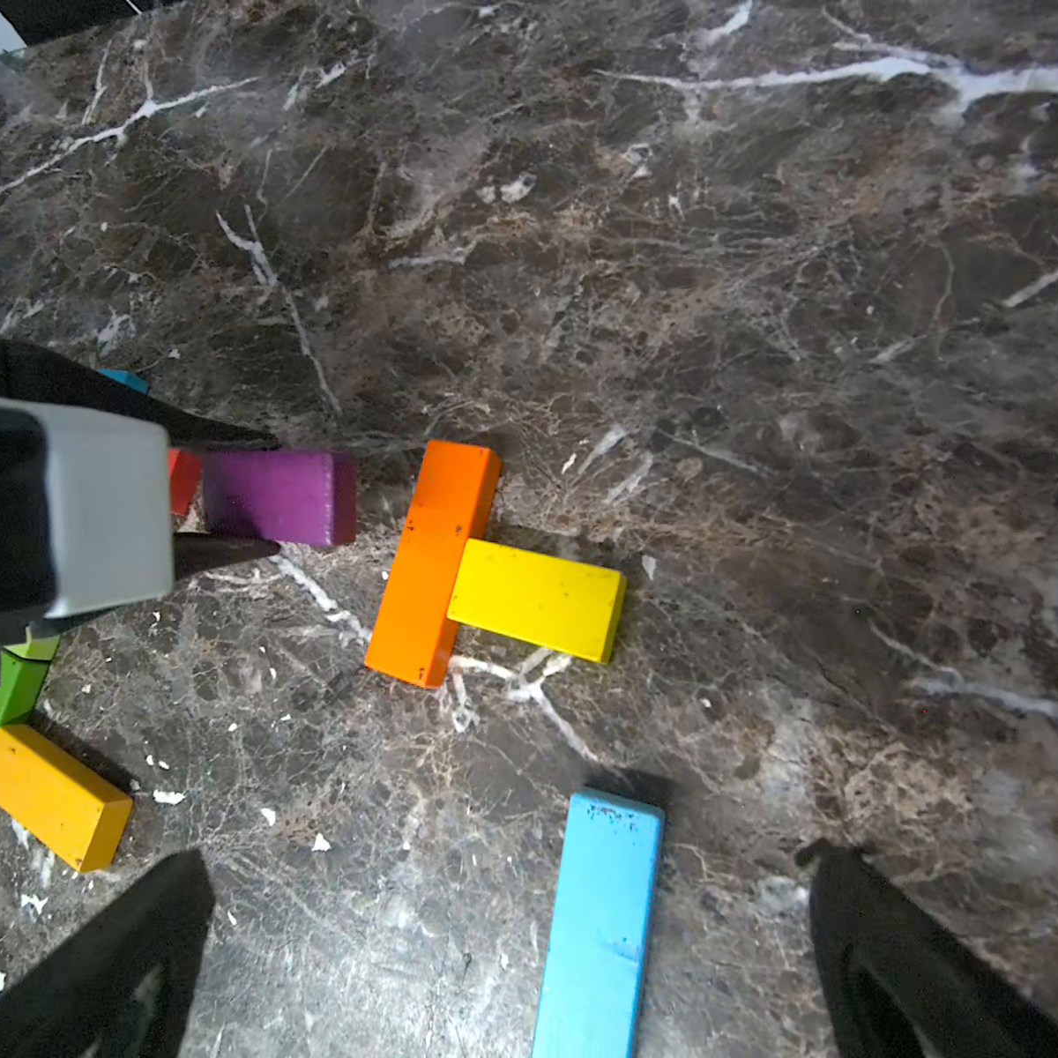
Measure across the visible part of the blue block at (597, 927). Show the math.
Actual span ≈ 3.0 cm
Edges: (551, 921), (648, 935)
Span in pixels = √((648 - 551)² + (935 - 921)²) = 98 px
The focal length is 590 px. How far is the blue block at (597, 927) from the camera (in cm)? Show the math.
Distance = focal length · actual span / span in pixels = 590 · 3.0 / 98 = 18.1 cm
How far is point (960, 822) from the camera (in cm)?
16.6
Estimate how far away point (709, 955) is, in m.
0.180
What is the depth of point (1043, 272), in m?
0.189
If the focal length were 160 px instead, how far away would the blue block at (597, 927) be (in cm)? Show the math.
Distance = focal length · actual span / span in pixels = 160 · 3.0 / 98 = 4.9 cm
